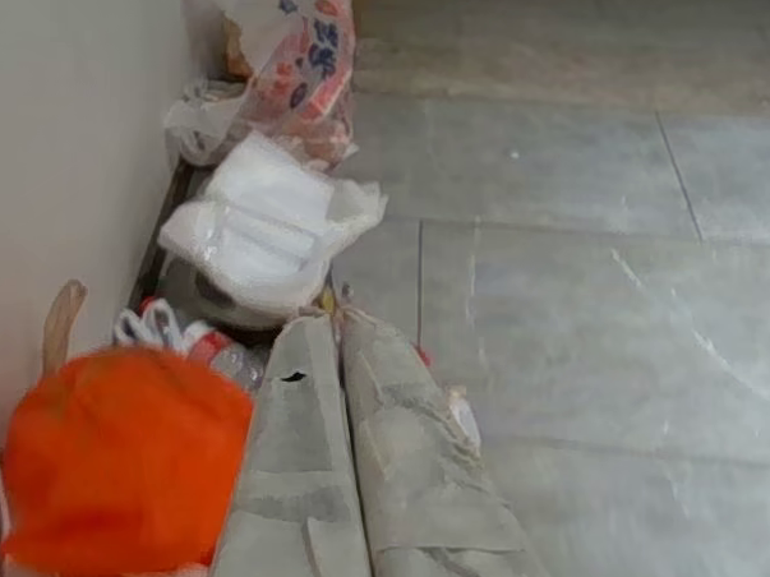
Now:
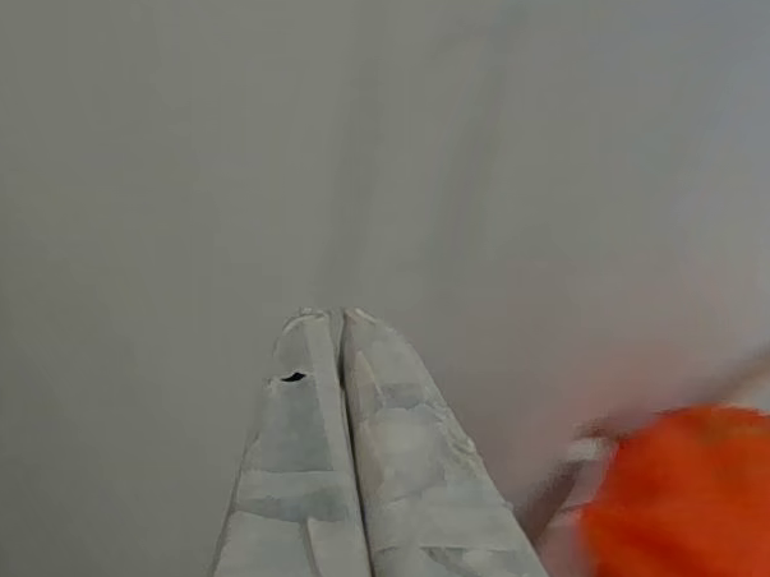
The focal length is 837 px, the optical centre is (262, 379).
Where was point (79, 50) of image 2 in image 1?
out of view
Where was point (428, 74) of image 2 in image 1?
out of view
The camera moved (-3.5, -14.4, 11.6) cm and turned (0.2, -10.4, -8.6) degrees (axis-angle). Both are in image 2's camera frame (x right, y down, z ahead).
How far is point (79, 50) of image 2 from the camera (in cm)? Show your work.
Match in image 1: out of view, so can't triangulate
Estimated depth ≈ 30.2 cm
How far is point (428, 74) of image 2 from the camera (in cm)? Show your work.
Match in image 1: out of view, so can't triangulate
Estimated depth ≈ 38.4 cm
